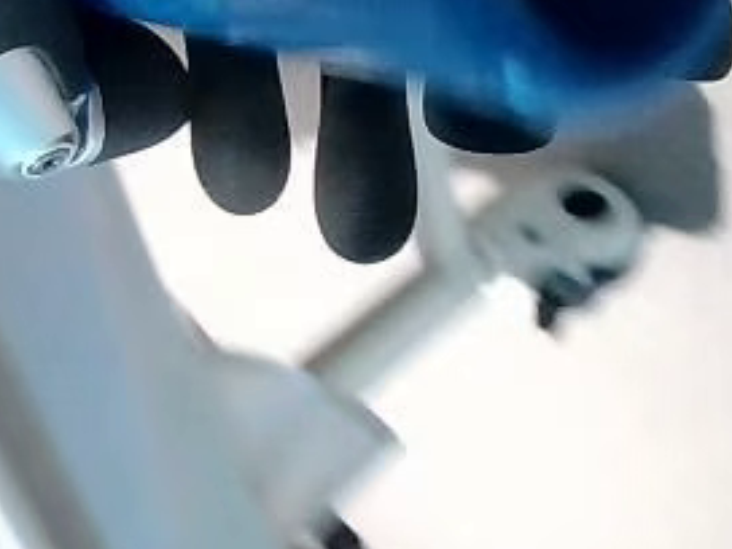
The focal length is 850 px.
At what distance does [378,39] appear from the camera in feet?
0.20

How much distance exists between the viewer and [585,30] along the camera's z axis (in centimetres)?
6.2

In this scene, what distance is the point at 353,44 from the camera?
6.3 cm

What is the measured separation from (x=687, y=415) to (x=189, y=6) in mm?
679

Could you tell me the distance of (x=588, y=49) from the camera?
0.06m

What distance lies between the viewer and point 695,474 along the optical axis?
707 millimetres

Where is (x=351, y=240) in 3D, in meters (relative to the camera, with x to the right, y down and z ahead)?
(-0.002, -0.005, 0.131)

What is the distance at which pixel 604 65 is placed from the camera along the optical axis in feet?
0.20

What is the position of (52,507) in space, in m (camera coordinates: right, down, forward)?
(-0.061, 0.044, 0.174)

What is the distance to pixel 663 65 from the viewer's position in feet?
0.20

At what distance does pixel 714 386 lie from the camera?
0.65 meters

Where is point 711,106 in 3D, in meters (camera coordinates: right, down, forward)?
(0.227, -0.110, 0.544)

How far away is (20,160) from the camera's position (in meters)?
0.10
